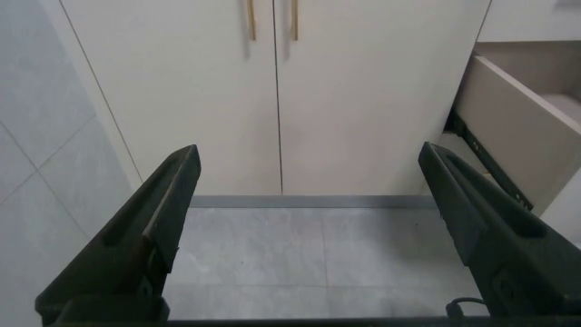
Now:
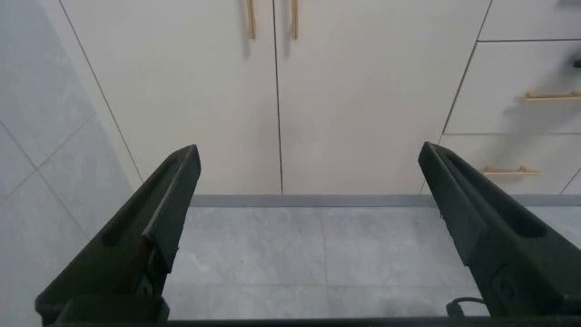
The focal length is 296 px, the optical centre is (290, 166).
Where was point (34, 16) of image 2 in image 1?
[35, 17]
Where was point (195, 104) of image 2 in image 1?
[195, 105]
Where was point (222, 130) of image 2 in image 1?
[222, 131]
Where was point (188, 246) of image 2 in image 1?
[188, 247]
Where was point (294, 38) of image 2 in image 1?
[294, 39]
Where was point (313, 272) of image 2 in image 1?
[313, 272]
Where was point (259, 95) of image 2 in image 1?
[259, 96]
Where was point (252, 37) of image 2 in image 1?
[253, 38]
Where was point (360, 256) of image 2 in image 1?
[360, 257]
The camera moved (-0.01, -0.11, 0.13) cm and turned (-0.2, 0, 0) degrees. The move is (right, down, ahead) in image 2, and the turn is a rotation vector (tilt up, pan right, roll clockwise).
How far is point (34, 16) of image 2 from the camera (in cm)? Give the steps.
Match in image 1: (35, 17)
Lens distortion: too large to triangulate
Estimated depth ≈ 54.2 cm
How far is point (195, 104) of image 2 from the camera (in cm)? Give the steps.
Match in image 1: (195, 105)
Lens distortion: small
Corrected for the turn = (195, 105) rotated by (0.2, 0, 0) degrees = (195, 104)
Shift in x = 195 − 195 = 0 px, too small to triangulate
Estimated depth ≈ 71.4 cm
